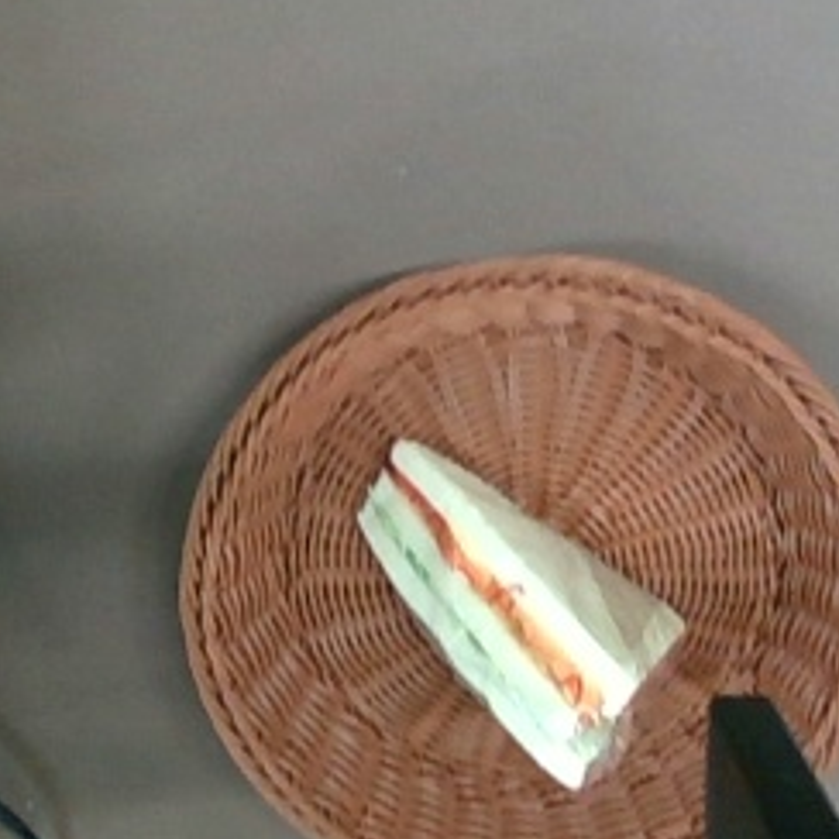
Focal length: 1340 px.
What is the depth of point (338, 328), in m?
0.52
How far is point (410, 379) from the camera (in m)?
0.57
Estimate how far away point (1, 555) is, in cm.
59.9
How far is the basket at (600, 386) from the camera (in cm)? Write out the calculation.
Physical size ~ 29.2 cm
Opposite edges: (258, 790), (807, 365)
Size in pixels = sqrt((807 - 258)**2 + (790 - 365)**2) = 694 px
Depth = focal length * physical size / size in pixels = 1340 * 29.2 / 694 = 56.4 cm
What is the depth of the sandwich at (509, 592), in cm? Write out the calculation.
Physical size ~ 6.8 cm
Opposite edges: (455, 673), (551, 531)
Size in pixels = sqrt((551 - 455)**2 + (673 - 531)**2) = 171 px
Depth = focal length * physical size / size in pixels = 1340 * 6.8 / 171 = 53.3 cm
